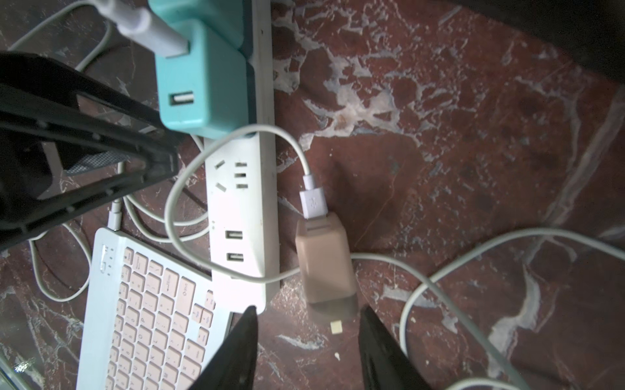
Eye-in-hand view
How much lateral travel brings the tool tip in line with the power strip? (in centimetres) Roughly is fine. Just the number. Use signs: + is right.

-4

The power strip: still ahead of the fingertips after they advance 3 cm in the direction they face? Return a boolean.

true

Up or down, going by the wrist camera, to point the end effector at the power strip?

up

